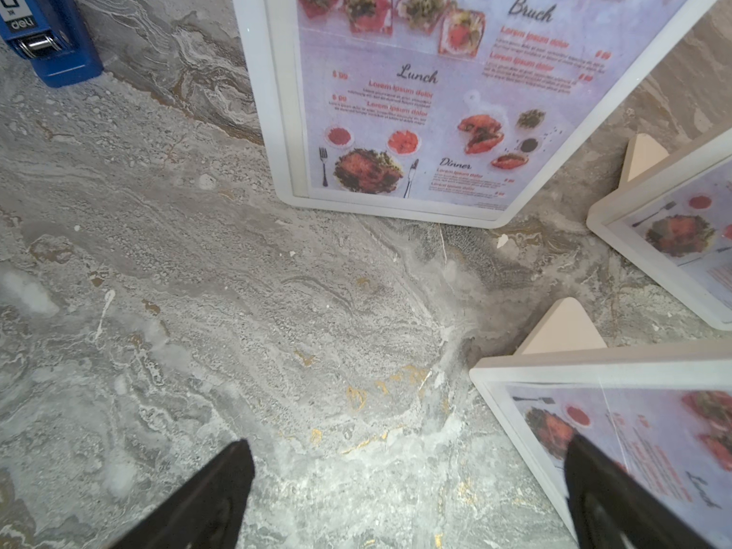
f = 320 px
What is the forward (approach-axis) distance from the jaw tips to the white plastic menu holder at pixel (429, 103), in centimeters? 10.1
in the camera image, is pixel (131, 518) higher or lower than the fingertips lower
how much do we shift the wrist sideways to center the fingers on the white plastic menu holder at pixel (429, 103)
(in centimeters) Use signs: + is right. 1.0
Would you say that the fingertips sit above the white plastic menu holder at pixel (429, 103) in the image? no
